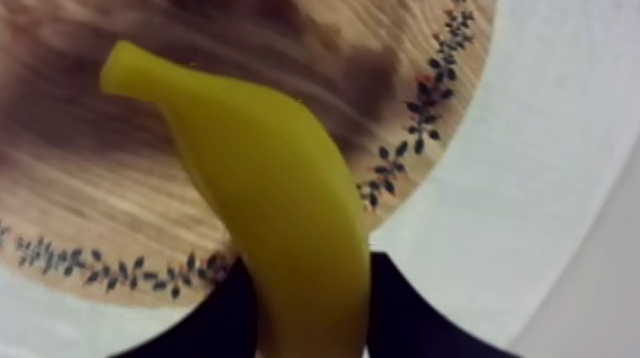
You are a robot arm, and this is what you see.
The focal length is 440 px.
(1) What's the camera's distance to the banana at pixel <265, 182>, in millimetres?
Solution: 103 millimetres from the camera.
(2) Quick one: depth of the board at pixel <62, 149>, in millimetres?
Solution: Its depth is about 171 millimetres.
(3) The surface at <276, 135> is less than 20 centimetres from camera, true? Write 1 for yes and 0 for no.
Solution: 1
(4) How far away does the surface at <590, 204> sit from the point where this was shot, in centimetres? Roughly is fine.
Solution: I'd estimate 31 centimetres.
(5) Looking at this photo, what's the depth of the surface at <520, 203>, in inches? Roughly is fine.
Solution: Approximately 11 inches.
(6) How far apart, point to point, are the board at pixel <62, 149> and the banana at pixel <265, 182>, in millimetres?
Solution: Estimated: 123 millimetres.
